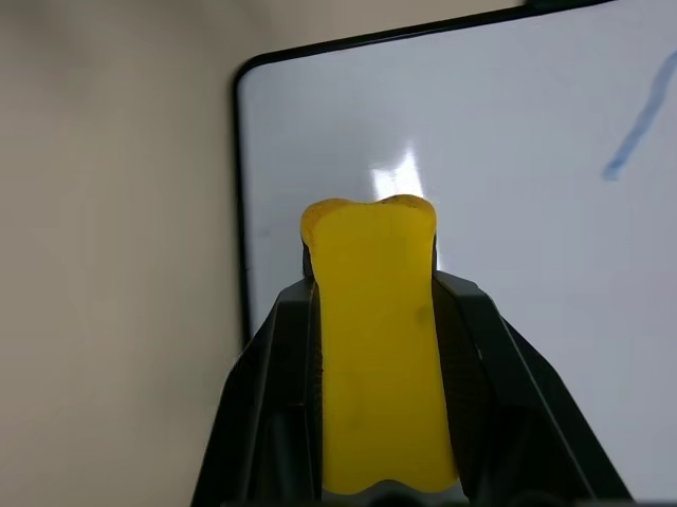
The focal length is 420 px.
Identify whichever of the surface at (332, 225) and the surface at (235, 170) lies farther from the camera.
Answer: The surface at (235, 170).
What depth would a depth sensor at the camera report for the surface at (409, 358)? Roughly is fine.
Answer: 85 mm.
Find the distance between the surface at (330, 231) and the camera. Roughly is fine.
Answer: 97 mm.
Compute the depth of the surface at (354, 413) in camera coordinates. Roughly is fine.
Answer: 82 mm.
